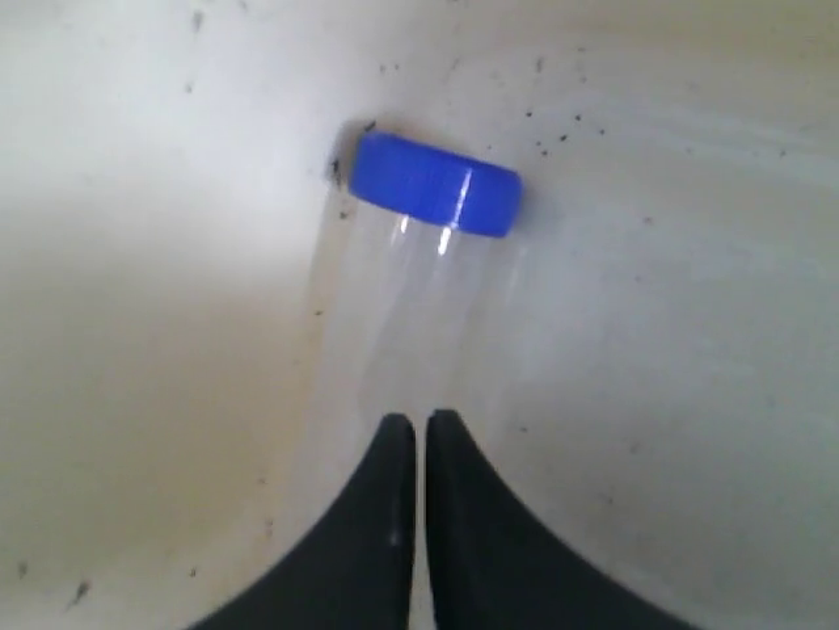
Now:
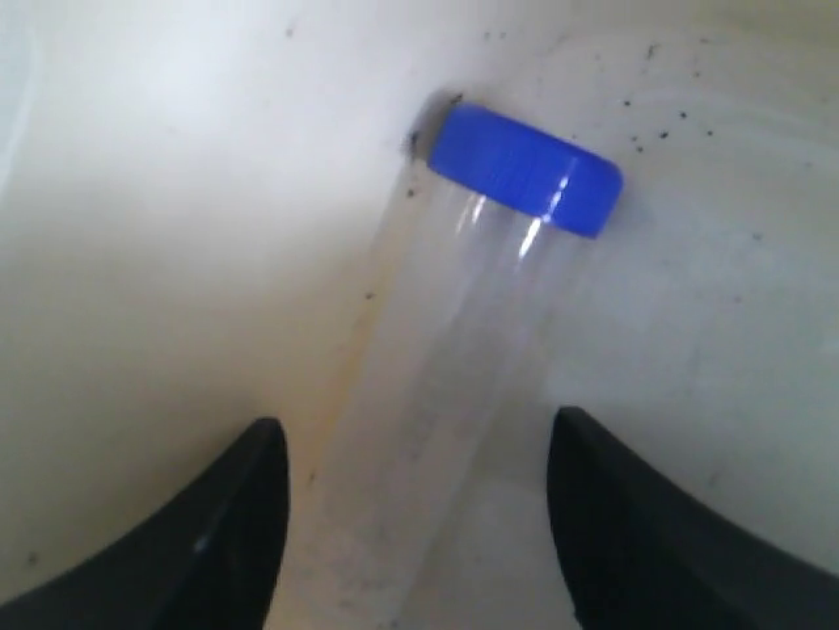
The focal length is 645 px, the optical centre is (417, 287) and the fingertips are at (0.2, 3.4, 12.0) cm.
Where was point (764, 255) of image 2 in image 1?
[656, 235]
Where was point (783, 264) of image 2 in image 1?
[671, 241]
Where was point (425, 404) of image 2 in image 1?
[372, 405]
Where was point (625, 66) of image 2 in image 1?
[521, 80]
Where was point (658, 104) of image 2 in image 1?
[555, 110]
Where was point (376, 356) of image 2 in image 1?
[323, 367]
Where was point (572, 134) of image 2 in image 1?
[487, 145]
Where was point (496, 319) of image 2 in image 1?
[424, 321]
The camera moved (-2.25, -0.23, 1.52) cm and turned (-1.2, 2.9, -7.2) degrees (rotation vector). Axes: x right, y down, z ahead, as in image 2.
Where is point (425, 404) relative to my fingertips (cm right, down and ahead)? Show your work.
Match in image 1: (372, 405)
Lens distortion: small
With the camera's turn undone = (372, 405) rotated by (1.2, -2.9, 7.2) degrees = (326, 383)
Shift in x = 326 - 425 = -99 px
Pixels from centre = 326 - 417 = -91 px
Depth = (focal length × move right - pixels from centre × move ahead) / shift = (645 × (-2.25) - (-91) × 1.52) / (-99) = (-1451.25 - (-138.32)) / (-99) = -1312.93 / (-99) = 13.3 cm
Right of the camera = (x - centre x) × depth / focal length = (425 - 417) × 13.3 / 645 = 0.2 cm
Down from the camera = (y - centre y) × depth / focal length = (404 - 287) × 13.3 / 645 = 2.4 cm
From the fingertips = (right, down, depth) - fingertips = (0.2, 2.4, 13.3) - (0.2, 3.4, 12.0) = (0.0, -1.0, 1.3) cm
Would closing now pinch that exact spot? maybe
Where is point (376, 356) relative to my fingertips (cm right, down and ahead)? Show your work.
Match in image 1: (323, 367)
Lens distortion: small
With the camera's turn undone = (323, 367) rotated by (1.2, -2.9, 7.2) degrees = (281, 339)
Shift in x = 281 - 376 = -95 px
Pixels from centre = 281 - 417 = -136 px
Depth = (focal length × move right - pixels from centre × move ahead) / shift = (645 × (-2.25) - (-136) × 1.52) / (-95) = (-1451.25 - (-206.72)) / (-95) = -1244.53 / (-95) = 13.1 cm
Right of the camera = (x - centre x) × depth / focal length = (376 - 417) × 13.1 / 645 = -0.8 cm
Down from the camera = (y - centre y) × depth / focal length = (356 - 287) × 13.1 / 645 = 1.4 cm
From the fingertips = (right, down, depth) - fingertips = (-0.8, 1.4, 13.1) - (0.2, 3.4, 12.0) = (-1.0, -2.0, 1.1) cm
Would closing now pinch that exact spot? no
